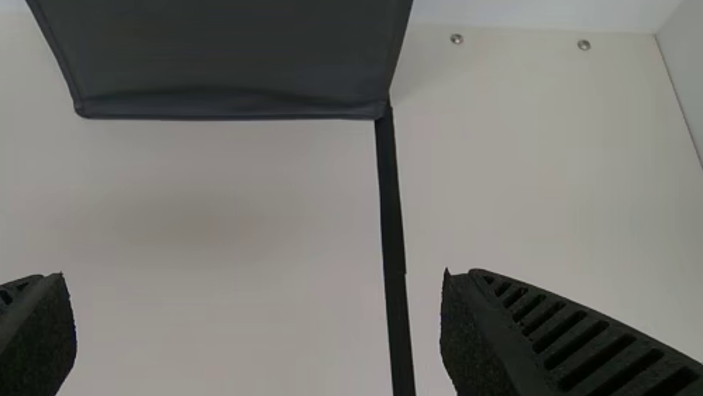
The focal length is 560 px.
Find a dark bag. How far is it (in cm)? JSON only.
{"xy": [233, 41], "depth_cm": 44.0}
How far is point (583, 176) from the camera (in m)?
0.52
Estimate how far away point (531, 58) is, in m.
0.58
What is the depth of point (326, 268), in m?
0.47
